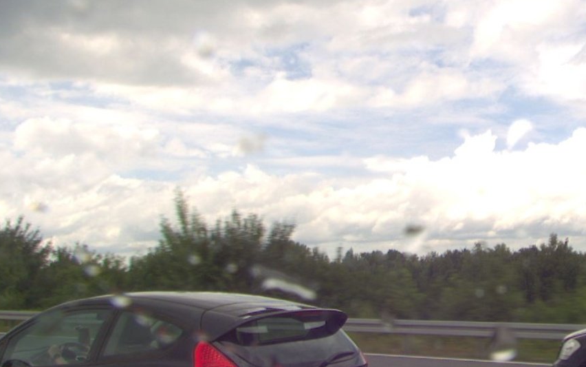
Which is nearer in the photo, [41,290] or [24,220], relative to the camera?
[41,290]

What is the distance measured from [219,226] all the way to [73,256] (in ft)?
54.1

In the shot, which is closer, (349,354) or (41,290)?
(349,354)

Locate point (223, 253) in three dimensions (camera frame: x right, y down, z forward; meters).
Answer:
(-2.66, 2.68, 27.36)

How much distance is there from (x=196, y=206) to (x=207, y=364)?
2319 centimetres

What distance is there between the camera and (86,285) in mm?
33691

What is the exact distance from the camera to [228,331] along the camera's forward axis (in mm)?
3820

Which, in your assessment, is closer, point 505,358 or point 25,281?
point 505,358

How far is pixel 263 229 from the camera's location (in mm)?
29439

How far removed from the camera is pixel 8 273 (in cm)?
3879

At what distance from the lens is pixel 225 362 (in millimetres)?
3679

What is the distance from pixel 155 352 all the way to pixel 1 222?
42.9m

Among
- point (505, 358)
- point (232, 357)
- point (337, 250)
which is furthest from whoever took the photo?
point (337, 250)

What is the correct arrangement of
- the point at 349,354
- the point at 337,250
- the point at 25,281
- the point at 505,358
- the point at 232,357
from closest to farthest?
the point at 349,354, the point at 232,357, the point at 505,358, the point at 337,250, the point at 25,281

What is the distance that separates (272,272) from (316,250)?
1959 millimetres

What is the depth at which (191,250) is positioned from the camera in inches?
1052

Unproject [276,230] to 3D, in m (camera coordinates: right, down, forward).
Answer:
(-0.66, 1.94, 29.68)

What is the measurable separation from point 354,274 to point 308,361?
930 inches

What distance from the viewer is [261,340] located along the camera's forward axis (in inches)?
165

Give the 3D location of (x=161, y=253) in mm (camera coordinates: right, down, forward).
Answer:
(-5994, 3223, 32884)

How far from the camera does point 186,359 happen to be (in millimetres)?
4644

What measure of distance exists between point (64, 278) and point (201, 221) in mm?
14815

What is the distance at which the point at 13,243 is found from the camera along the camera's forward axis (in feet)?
141
